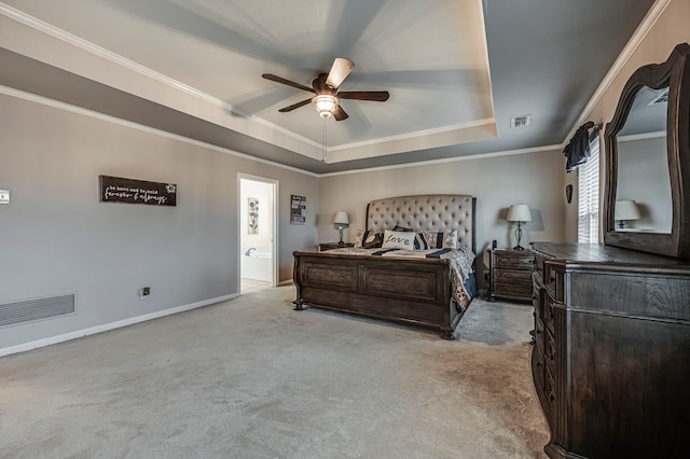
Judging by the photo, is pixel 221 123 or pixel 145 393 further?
pixel 221 123

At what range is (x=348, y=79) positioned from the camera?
3.09 m

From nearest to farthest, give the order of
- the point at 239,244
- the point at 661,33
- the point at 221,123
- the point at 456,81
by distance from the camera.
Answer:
the point at 661,33 < the point at 456,81 < the point at 221,123 < the point at 239,244

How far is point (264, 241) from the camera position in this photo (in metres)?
7.54

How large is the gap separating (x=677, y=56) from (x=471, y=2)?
1.19 metres

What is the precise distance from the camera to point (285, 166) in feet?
19.2

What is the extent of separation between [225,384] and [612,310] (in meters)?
2.36

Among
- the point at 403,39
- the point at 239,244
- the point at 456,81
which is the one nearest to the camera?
the point at 403,39

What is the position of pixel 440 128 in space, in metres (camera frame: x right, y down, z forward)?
(1.49, -1.57, 4.54)

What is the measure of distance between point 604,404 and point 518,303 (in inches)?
138

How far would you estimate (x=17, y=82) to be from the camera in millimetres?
2627

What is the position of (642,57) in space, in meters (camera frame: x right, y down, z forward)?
(2.01, -1.17, 1.98)

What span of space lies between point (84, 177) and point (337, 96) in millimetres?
2935

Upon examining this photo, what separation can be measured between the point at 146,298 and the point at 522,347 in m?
4.34

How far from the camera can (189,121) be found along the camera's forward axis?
139 inches

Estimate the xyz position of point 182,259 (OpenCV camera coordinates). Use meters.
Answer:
(-2.31, 0.42, 4.16)

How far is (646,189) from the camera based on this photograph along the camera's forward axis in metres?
1.74

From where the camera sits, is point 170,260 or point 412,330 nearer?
point 412,330

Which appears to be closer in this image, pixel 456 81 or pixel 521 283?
pixel 456 81

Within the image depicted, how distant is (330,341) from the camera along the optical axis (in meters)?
2.99

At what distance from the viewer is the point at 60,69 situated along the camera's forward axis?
2416 millimetres

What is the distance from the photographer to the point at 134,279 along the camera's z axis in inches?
142

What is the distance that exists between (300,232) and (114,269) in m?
3.38
